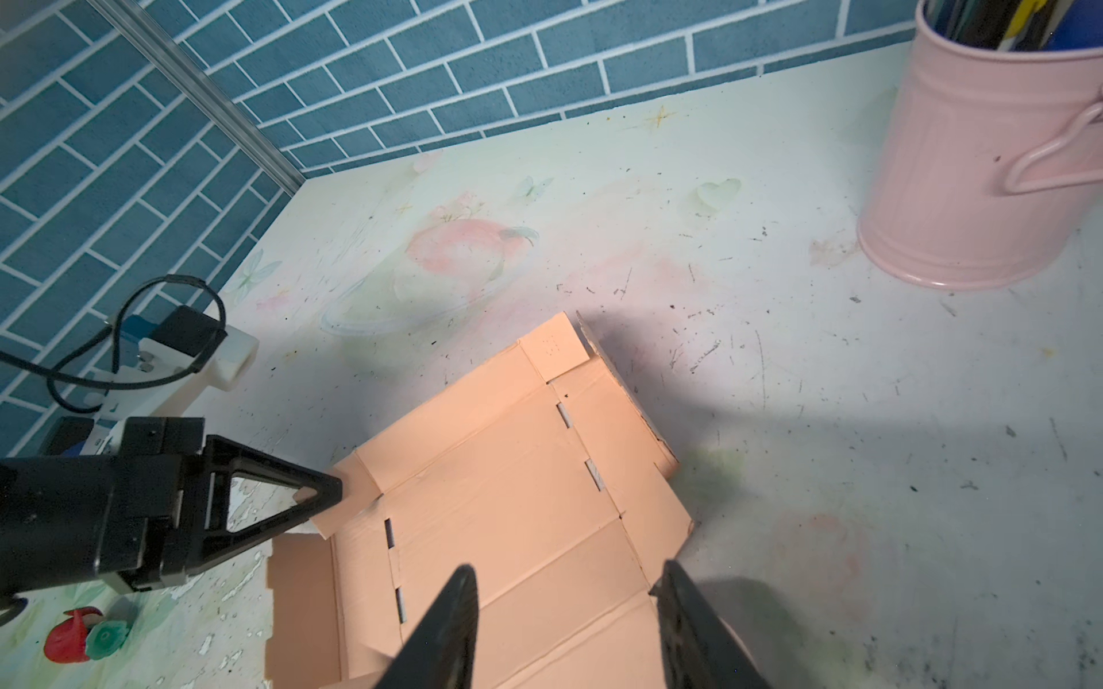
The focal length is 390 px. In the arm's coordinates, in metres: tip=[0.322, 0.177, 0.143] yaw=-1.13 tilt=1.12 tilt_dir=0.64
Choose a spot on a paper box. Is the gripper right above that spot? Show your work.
Paper box: at (515, 479)
Where the gripper would land: (657, 620)
Offset right in the image: about -0.080 m
Offset up in the image: about 0.075 m
Image right, in the arm's axes = (cos(yaw), sin(yaw)) = (cos(-1.13), sin(-1.13)) = (0.427, -0.904)
Image up, in the arm's axes = (-sin(yaw), cos(yaw)) = (0.904, 0.427)
Move = offset right * image right + offset up * image up = -0.080 * (0.427, -0.904) + 0.075 * (0.904, 0.427) = (0.034, 0.104) m
Target = tip + move = (0.322, 0.177) + (0.034, 0.104) = (0.356, 0.281) m
Length of the move = sqrt(0.034^2 + 0.104^2) = 0.109 m
Lined up (within 0.02 m)? 0.109 >= 0.02, so no
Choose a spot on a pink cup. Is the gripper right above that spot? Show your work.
Pink cup: at (990, 173)
Where the gripper would land: (657, 620)
Offset right in the image: about 0.180 m
Offset up in the image: about 0.147 m
Image right, in the arm's axes = (cos(yaw), sin(yaw)) = (cos(-1.13), sin(-1.13)) = (0.427, -0.904)
Image up, in the arm's axes = (-sin(yaw), cos(yaw)) = (0.904, 0.427)
Move = offset right * image right + offset up * image up = 0.180 * (0.427, -0.904) + 0.147 * (0.904, 0.427) = (0.210, -0.100) m
Target = tip + move = (0.322, 0.177) + (0.210, -0.100) = (0.532, 0.077) m
Length of the move = sqrt(0.210^2 + (-0.100)^2) = 0.233 m
Lined up (within 0.02 m)? 0.233 >= 0.02, so no
